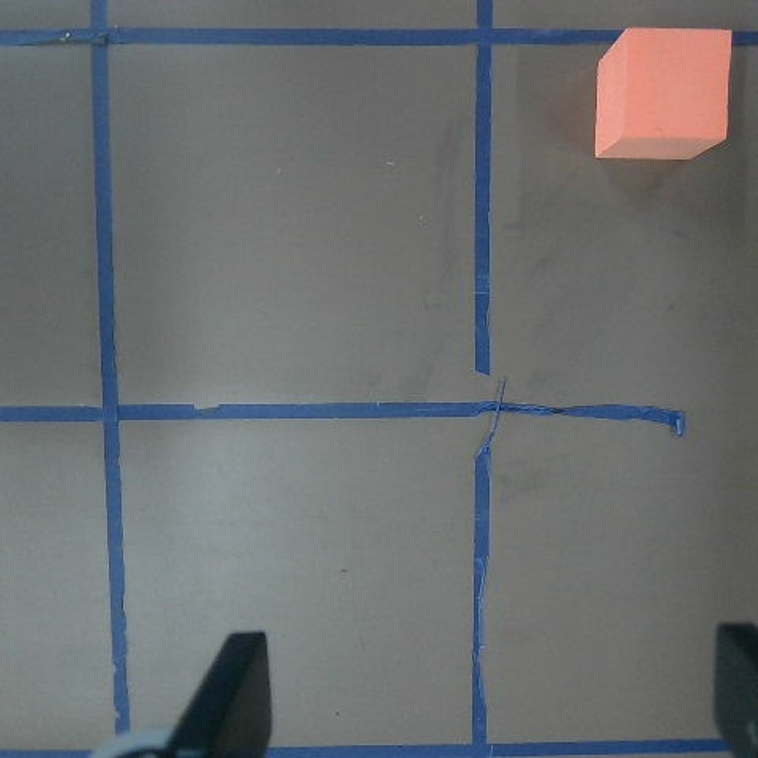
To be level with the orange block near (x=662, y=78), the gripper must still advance 27.7 centimeters.
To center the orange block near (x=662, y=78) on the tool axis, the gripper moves 11.5 centimeters to the right and 20.2 centimeters up.
